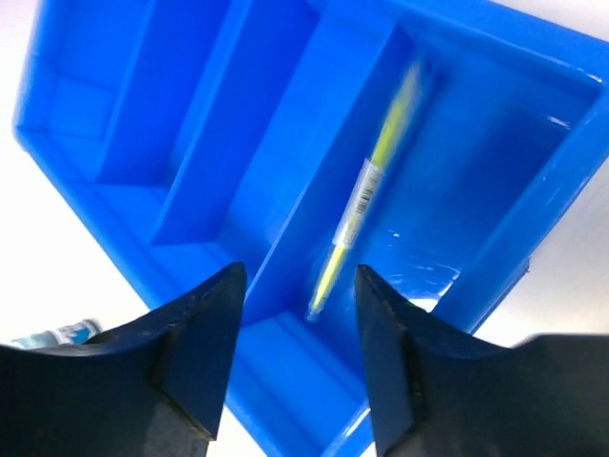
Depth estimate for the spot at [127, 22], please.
about 30.2 centimetres

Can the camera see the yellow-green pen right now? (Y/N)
Y

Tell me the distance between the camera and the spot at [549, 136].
about 17.3 centimetres

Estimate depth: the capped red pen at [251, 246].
no capped red pen in view

